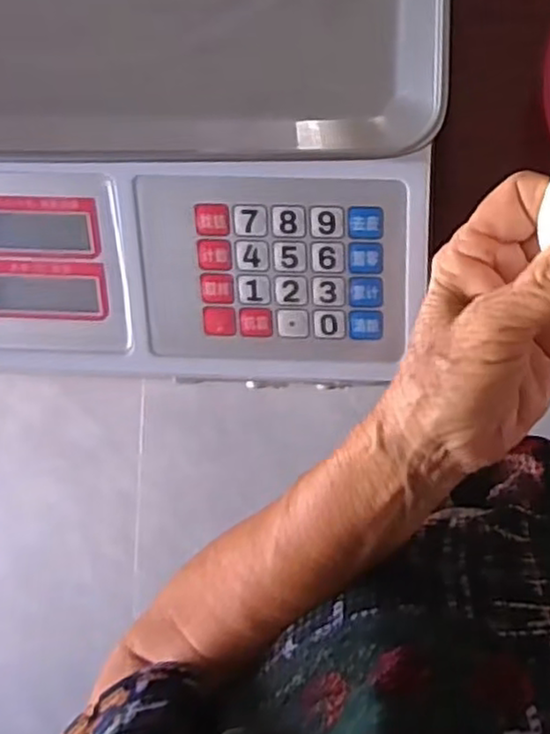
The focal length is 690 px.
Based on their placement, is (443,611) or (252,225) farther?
(252,225)

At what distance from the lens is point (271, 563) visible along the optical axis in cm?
30.9

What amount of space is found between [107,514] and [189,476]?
0.190 metres

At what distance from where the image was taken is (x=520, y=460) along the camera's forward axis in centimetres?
41.8

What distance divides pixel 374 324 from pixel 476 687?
16.1 centimetres

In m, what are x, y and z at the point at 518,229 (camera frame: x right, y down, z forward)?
(0.094, -0.053, 0.247)

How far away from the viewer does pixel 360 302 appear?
331 millimetres

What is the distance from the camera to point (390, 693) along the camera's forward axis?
0.829ft

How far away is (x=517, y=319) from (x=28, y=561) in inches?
55.67

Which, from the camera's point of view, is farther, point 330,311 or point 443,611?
point 330,311

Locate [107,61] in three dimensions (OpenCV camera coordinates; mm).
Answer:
(-74, -141, 321)

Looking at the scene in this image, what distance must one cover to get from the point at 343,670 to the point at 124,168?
23.6cm

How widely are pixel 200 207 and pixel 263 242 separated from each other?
0.033 metres

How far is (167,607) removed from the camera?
1.128ft

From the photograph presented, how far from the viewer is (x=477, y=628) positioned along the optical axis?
0.284 metres

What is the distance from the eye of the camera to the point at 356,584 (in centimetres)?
30.9

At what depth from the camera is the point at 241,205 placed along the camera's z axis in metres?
0.326

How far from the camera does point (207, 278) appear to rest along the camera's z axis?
34.5cm

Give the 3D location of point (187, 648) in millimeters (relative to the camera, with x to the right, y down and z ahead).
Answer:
(-34, 121, 328)

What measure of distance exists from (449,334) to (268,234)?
0.384 ft
